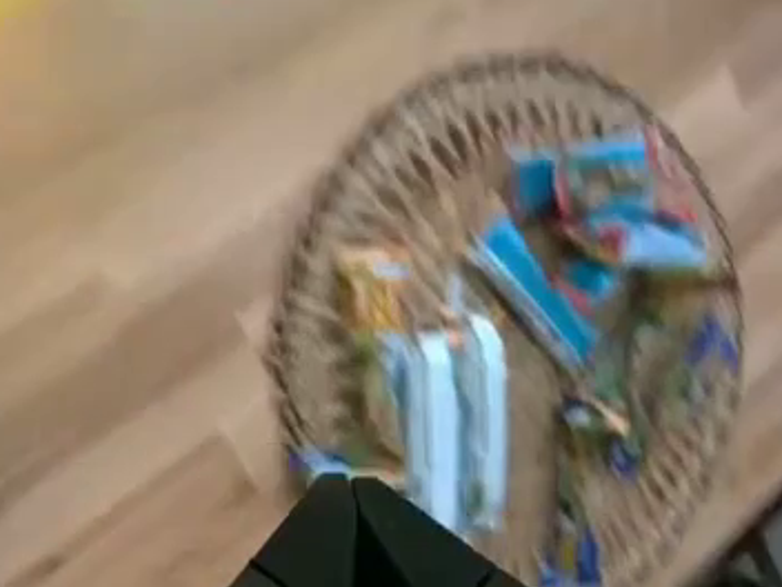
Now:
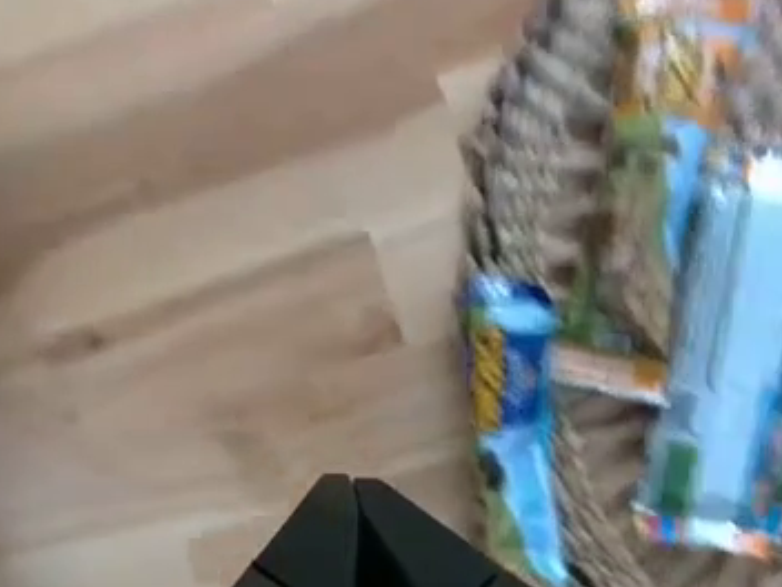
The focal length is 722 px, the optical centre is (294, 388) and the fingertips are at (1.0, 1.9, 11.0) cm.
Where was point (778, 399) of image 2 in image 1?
[462, 465]
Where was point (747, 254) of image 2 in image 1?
[431, 390]
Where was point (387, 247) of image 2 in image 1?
[236, 437]
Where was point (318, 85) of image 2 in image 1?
[164, 345]
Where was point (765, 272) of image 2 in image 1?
[440, 399]
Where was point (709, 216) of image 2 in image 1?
[408, 375]
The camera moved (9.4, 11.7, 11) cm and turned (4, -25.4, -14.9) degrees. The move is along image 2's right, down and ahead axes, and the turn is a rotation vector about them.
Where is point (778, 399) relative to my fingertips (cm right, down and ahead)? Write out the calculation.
Match in image 1: (462, 465)
Lens distortion: small
Corrected for the turn = (462, 465) rotated by (-4, 25.4, 14.9) degrees = (826, 641)
Shift in y = 641 − 399 = 242 px
Pixels from centre = 641 − 388 = 253 px
Depth = (focal length × move down − pixels from centre × move ahead) / shift = (722 × 11.7 − 253 × 11) / 242 = (8447.4 − 2783) / 242 = 5664.4 / 242 = 23.4 cm
Right of the camera ≈ 15.9 cm
Down from the camera ≈ 0.3 cm
From the fingertips = (right, down, depth) − fingertips = (15.9, 0.3, 23.4) − (1.0, 1.9, 11.0) = (14.9, -1.6, 12.4) cm
Would closing now pinch that exact spot? no
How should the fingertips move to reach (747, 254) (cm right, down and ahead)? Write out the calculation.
Match in image 1: (431, 390)
Lens distortion: small
Corrected for the turn = (431, 390) rotated by (-4, 25.4, 14.9) degrees = (804, 538)
Shift in y = 538 − 254 = 284 px
Pixels from centre = 538 − 388 = 150 px
Depth = (focal length × move down − pixels from centre × move ahead) / shift = (722 × 11.7 − 150 × 11) / 284 = (8447.4 − 1650) / 284 = 6797.4 / 284 = 23.9 cm
Right of the camera ≈ 15.2 cm
Down from the camera ≈ -4.5 cm
From the fingertips = (right, down, depth) − fingertips = (15.2, -4.5, 23.9) − (1.0, 1.9, 11.0) = (14.2, -6.4, 12.9) cm
Would closing now pinch that exact spot? no
